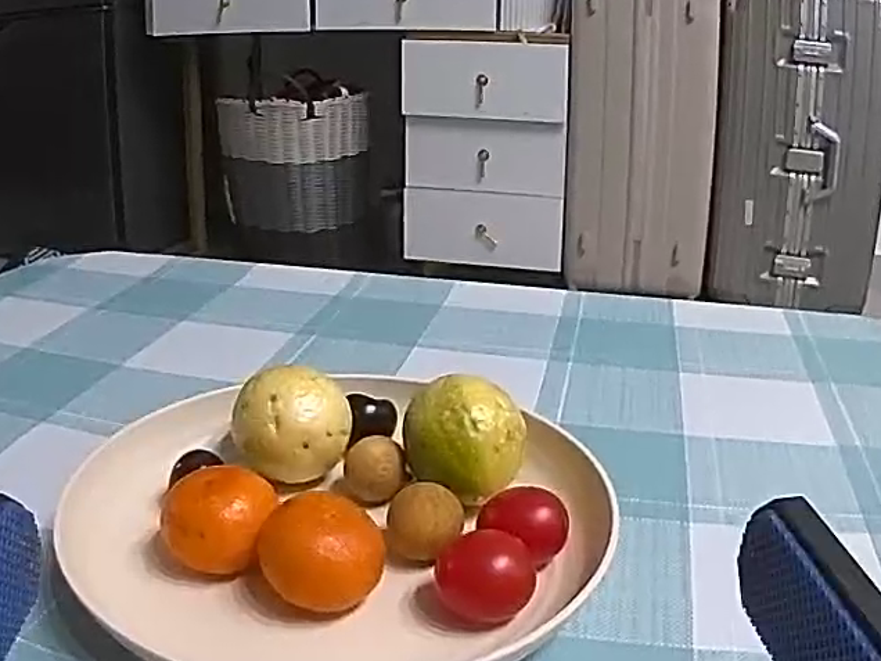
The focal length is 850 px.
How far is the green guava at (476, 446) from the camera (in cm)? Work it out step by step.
Actual size ≈ 4.9 cm
Opposite edges: (408, 404), (517, 471)
Size in the image = √((517 − 408)² + (471 − 404)²) = 128 px
Depth = focal length × actual size / size in the image = 850 × 4.9 / 128 = 32.5 cm
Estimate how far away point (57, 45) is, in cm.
209.9
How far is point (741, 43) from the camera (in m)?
1.796
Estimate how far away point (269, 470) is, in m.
0.328
